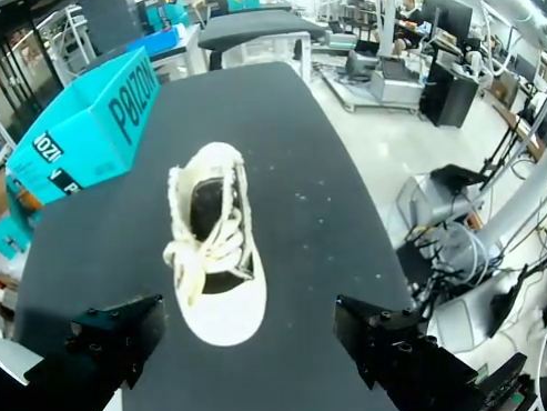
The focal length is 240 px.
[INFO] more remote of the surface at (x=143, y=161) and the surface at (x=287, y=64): the surface at (x=287, y=64)
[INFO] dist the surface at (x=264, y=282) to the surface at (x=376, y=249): 0.152 meters
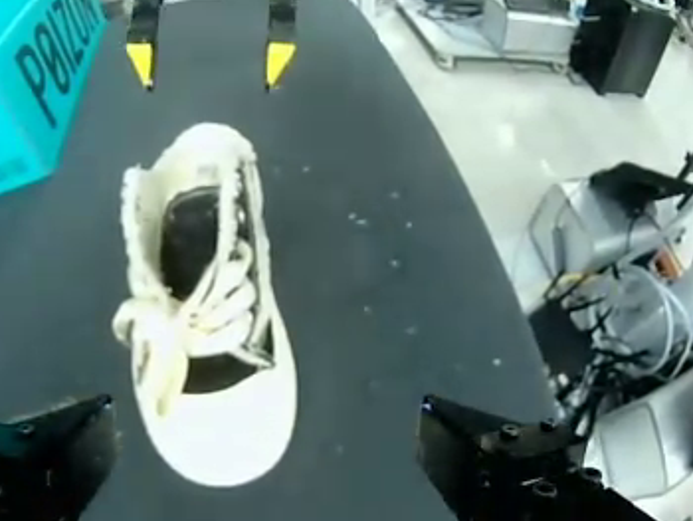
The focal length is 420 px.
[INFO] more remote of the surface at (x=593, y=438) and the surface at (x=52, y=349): the surface at (x=593, y=438)
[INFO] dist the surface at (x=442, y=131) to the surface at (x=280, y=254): 1.347 meters
